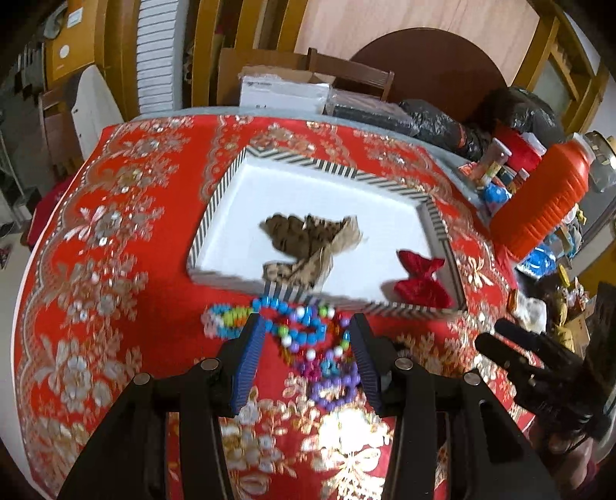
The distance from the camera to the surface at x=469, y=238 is 40 centimeters.
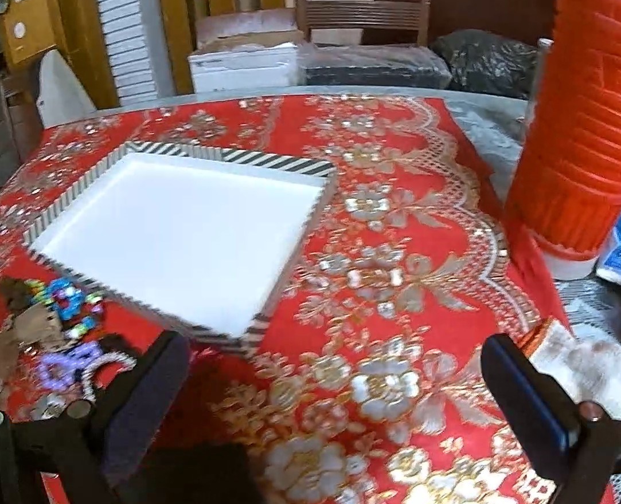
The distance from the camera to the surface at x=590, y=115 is 19 centimeters.
